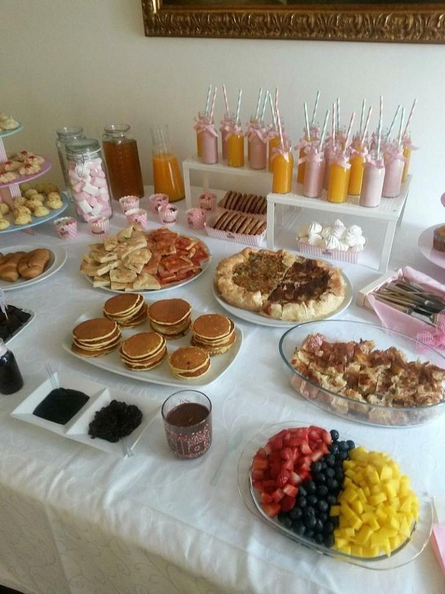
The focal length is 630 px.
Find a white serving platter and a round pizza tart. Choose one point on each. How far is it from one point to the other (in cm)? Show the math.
White serving platter: pixel (161, 369), depth ≈ 119.9 cm
Round pizza tart: pixel (280, 285), depth ≈ 139.5 cm
Difference in the image plane ≈ 29.5 cm
Depth difference = 139.5 - 119.9 = 19.6 cm
Straight-line distance = √(difference in the image plane² + depth difference²) = √(29.5² + 19.6²) = 35.4 cm
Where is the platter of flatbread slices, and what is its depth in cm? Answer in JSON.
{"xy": [144, 260], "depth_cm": 147.6}
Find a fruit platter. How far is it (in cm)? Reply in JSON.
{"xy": [334, 496], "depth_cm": 94.1}
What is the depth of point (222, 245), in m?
1.625
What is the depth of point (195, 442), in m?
1.026
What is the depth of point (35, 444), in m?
1.078
